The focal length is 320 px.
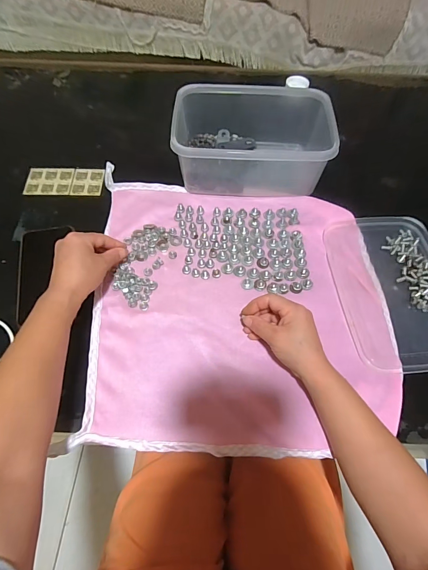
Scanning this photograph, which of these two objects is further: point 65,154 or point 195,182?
point 65,154

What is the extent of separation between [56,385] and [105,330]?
0.11 metres

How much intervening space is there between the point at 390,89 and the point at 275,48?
0.51 m

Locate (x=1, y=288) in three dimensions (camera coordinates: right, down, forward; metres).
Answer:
(-0.292, 0.010, 0.448)

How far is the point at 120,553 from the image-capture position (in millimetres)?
345

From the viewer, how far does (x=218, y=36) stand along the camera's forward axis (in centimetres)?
105.0

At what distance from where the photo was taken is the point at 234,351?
0.41 meters

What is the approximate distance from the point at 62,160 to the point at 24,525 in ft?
1.82

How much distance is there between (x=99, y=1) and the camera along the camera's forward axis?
100.5cm

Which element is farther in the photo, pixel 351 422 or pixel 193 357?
pixel 193 357

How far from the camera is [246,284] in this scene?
45.9 centimetres

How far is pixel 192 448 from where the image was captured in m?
0.34

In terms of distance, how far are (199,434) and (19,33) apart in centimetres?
132.5

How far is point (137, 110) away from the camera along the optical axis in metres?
0.65

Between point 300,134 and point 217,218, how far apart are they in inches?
8.65

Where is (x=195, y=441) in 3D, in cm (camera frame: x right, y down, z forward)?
(-2.0, 18.4, 35.2)

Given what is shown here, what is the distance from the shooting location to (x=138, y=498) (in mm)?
374

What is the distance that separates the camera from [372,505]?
294 mm

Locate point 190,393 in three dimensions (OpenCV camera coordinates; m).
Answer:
(-0.028, 0.136, 0.379)

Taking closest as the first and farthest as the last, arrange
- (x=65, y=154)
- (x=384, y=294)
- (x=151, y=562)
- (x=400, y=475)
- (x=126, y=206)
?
(x=400, y=475)
(x=151, y=562)
(x=384, y=294)
(x=126, y=206)
(x=65, y=154)

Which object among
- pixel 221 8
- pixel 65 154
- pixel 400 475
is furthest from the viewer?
pixel 221 8

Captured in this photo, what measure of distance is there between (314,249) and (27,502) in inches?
17.70

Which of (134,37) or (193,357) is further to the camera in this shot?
(134,37)
